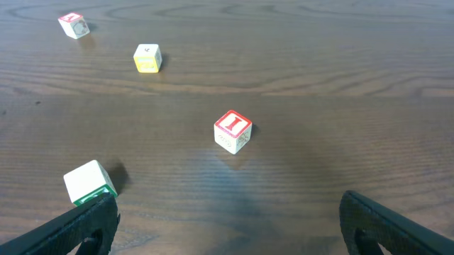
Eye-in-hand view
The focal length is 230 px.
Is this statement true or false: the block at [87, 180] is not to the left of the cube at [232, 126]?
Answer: false
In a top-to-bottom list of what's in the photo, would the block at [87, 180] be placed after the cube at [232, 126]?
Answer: yes
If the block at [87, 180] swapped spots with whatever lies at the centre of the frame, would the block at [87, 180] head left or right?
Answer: right
